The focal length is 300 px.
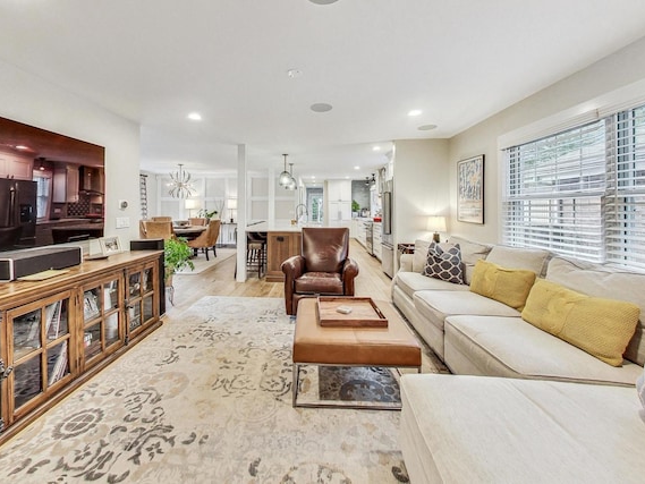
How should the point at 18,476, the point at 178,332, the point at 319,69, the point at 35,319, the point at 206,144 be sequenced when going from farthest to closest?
the point at 206,144
the point at 178,332
the point at 319,69
the point at 35,319
the point at 18,476

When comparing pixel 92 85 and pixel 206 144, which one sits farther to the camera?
pixel 206 144

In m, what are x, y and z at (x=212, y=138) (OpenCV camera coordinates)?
(-1.84, -1.71, 4.89)

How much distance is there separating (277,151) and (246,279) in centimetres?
258

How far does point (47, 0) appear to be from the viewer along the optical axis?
161cm

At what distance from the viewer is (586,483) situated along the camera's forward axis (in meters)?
0.93

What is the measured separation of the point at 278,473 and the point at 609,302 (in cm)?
203

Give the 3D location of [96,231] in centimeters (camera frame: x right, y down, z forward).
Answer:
(-236, -10, 300)

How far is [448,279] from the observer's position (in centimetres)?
339

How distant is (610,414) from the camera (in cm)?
126

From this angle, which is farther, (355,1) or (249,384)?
(249,384)

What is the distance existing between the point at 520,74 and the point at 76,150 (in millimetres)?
4068

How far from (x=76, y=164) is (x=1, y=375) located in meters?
1.94

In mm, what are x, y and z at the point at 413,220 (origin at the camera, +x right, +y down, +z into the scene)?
(1530, -366, 5227)

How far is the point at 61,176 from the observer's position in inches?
98.9

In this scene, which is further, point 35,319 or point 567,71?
point 567,71

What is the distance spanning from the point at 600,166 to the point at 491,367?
2077mm

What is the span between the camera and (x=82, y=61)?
2.27m

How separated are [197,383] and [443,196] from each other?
460cm

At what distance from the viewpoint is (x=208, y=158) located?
22.5 ft

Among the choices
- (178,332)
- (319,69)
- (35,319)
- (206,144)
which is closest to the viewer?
(35,319)

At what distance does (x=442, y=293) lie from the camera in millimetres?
2918

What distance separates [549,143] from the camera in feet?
10.5
